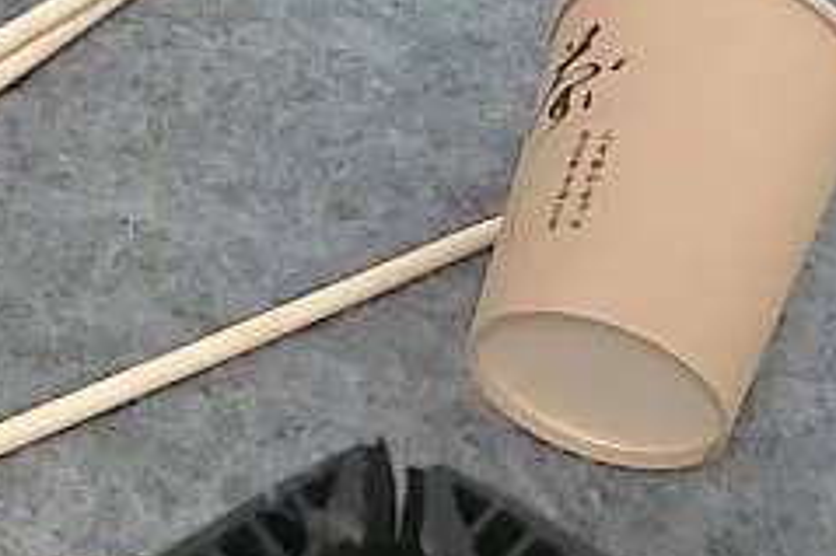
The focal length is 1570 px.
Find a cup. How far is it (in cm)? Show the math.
Position in the image: (669, 204)
Edges: (522, 146), (802, 266)
Span in pixels = sqrt((802 - 522)^2 + (266 - 146)^2) = 305 px
True span ≈ 6.2 cm
Distance = focal length * true span / span in pixels = 1570 * 6.2 / 305 = 31.9 cm
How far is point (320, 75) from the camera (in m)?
0.375
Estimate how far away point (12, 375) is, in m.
0.305
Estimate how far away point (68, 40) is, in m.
0.360
